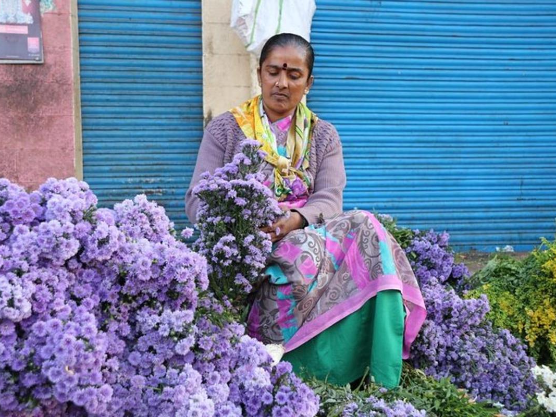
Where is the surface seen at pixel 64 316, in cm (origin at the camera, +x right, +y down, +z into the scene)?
(-56, 28, 155)

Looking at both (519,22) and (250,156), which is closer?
(250,156)

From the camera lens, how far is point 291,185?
2.85m

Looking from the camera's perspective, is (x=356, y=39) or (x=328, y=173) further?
(x=356, y=39)

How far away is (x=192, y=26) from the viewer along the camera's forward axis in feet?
17.3

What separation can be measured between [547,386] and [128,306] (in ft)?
5.02

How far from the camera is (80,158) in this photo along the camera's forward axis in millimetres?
5179

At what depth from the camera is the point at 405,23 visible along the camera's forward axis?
564cm

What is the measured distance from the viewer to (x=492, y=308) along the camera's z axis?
3.18m

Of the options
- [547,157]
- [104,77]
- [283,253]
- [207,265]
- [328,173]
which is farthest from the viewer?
[547,157]

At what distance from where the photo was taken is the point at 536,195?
6.16 meters

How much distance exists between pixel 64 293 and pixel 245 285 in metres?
0.82

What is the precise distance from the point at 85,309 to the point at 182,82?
4.02 m

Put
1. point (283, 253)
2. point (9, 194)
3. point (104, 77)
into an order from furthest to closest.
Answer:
point (104, 77) > point (283, 253) > point (9, 194)

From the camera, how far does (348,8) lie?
5547mm

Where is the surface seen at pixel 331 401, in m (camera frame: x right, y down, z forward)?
(0.18, 0.66, 2.03)

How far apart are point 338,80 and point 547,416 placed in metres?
4.03

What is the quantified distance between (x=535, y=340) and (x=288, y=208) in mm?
1533

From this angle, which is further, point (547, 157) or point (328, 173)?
point (547, 157)

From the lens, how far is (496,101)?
5.96 metres

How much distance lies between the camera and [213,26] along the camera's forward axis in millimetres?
5149

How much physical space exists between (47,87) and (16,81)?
24 cm

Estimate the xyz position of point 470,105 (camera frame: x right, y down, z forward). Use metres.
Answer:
(1.90, -1.02, 5.92)
